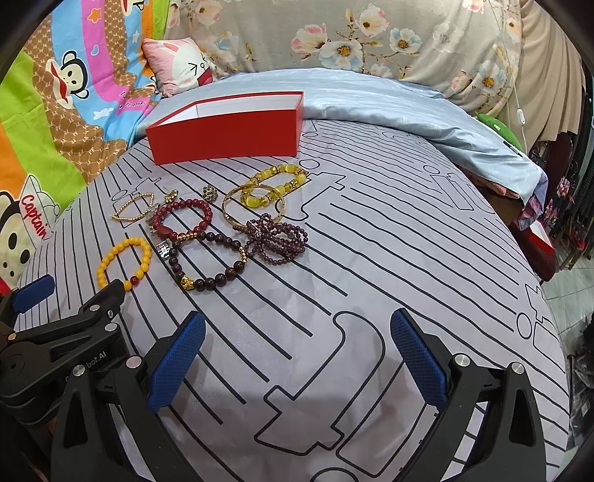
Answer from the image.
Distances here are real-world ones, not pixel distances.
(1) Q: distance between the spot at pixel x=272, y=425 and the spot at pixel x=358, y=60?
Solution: 1332 millimetres
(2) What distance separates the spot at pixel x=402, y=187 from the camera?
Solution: 238 millimetres
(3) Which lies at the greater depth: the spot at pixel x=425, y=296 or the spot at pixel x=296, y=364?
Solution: the spot at pixel x=425, y=296
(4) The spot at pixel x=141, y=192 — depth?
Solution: 242 millimetres
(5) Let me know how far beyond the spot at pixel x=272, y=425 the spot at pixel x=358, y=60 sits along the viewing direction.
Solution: 755 millimetres
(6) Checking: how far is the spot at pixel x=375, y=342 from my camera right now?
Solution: 124 millimetres
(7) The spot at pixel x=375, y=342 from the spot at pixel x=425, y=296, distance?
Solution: 53 millimetres
